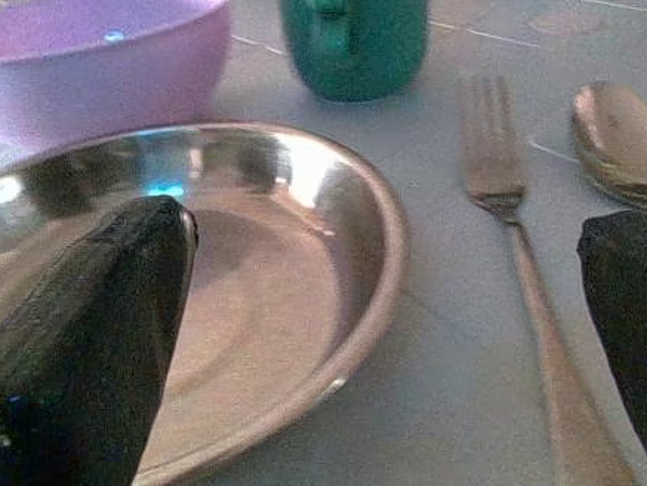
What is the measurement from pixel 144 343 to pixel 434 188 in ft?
0.567

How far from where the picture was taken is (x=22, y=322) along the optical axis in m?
0.065

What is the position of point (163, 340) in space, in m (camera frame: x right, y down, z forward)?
(-0.023, 0.014, 0.087)

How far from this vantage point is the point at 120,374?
7.1 cm

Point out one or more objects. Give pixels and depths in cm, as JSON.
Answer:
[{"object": "fork handle", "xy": [547, 337], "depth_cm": 16.7}]

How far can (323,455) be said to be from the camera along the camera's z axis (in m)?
0.144

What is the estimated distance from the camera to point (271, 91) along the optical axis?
0.336m

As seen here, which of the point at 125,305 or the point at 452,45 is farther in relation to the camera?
the point at 452,45

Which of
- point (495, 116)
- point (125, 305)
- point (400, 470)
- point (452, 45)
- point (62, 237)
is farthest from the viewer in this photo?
point (452, 45)

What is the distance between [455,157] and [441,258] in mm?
70

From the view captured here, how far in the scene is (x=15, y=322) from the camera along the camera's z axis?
2.58 inches

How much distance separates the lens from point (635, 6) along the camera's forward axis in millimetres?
403

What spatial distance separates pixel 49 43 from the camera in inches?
12.47

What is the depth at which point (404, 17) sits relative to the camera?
26.9cm

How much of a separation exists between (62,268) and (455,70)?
301 millimetres

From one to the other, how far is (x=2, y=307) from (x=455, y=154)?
181 mm

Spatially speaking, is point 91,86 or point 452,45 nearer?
point 91,86

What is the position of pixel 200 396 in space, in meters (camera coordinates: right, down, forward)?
(-0.033, 0.040, 0.163)
